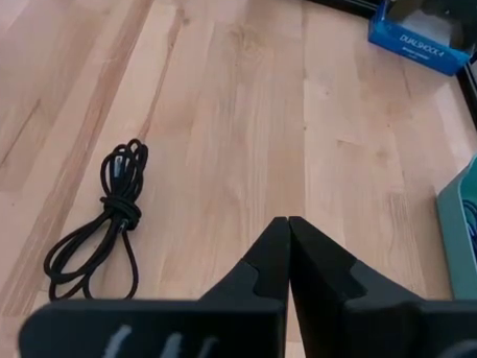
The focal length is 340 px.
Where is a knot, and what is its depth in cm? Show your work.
Pixel: (118, 205)
Opposite edges: (108, 196), (138, 222)
Apparent span = √((138 - 108)² + (222 - 196)²) = 40 px
Real span ≈ 3.5 cm
Distance = focal length × real span / apparent span = 340 × 3.5 / 40 = 29.8 cm
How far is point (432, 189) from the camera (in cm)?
44.3
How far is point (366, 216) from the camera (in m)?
0.39
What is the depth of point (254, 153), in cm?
39.6
